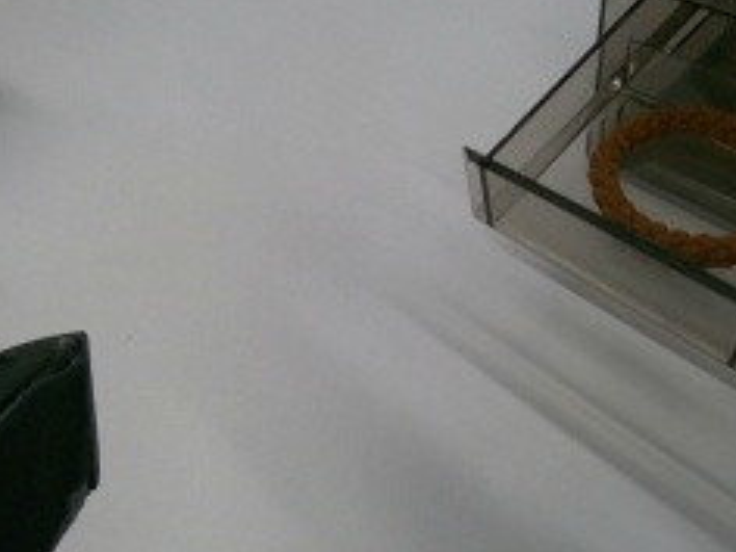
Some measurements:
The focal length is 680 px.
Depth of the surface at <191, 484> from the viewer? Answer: 21 centimetres
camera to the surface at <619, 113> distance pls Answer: 22 centimetres
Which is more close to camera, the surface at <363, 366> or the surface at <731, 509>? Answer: The surface at <731, 509>
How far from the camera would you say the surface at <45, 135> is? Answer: 33 centimetres
